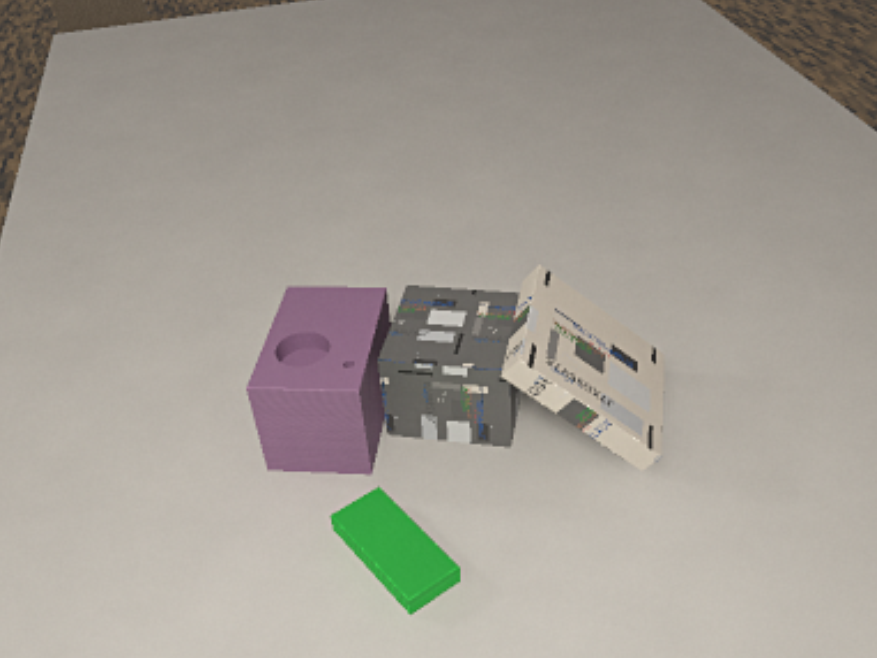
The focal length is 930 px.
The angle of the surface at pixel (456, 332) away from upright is 90°.
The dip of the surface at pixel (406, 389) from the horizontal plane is 90°.
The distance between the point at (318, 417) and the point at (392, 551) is 0.09 metres.
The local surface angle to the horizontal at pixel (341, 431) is 90°.
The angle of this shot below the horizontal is 38°.
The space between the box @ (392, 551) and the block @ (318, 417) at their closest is 0.02 metres.
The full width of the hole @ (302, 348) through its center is 0.03 metres.
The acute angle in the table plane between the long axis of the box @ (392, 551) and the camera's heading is 35°.
